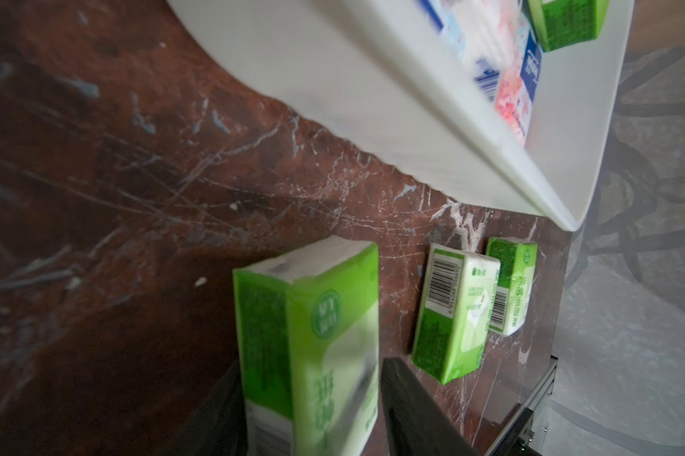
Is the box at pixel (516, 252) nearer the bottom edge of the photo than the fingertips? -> No.
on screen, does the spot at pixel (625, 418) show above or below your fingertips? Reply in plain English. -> In the photo, the spot at pixel (625, 418) is below the fingertips.
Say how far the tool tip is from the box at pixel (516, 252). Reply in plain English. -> From the fingertips, the distance to the box at pixel (516, 252) comes to 20.0 centimeters.
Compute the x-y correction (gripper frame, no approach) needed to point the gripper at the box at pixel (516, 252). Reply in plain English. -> The alignment correction needed for the box at pixel (516, 252) in the end effector's frame is 16.2 centimeters to the right and 2.4 centimeters down.
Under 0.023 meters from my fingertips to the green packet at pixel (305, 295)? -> no
